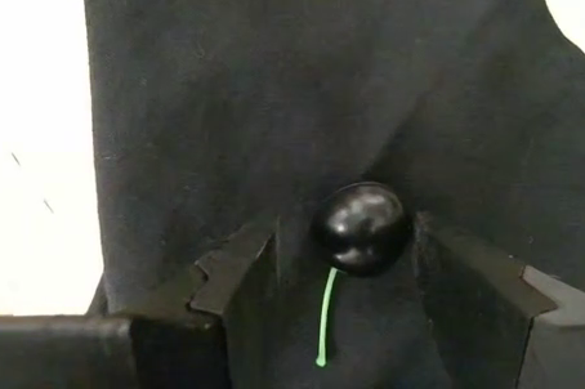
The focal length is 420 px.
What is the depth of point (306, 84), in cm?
11.5
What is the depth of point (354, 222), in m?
0.10
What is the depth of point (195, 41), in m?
0.11
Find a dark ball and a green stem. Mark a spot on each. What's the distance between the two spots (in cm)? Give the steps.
Dark ball: pixel (396, 235), depth ~ 10.6 cm
Green stem: pixel (325, 309), depth ~ 12.0 cm
Offset in the image plane ~ 3.0 cm
Depth offset = 12.0 - 10.6 = 1.4 cm
Distance = sqrt(offset in the image plane**2 + depth offset**2) = sqrt(3.0**2 + 1.4**2) = 3.3 cm
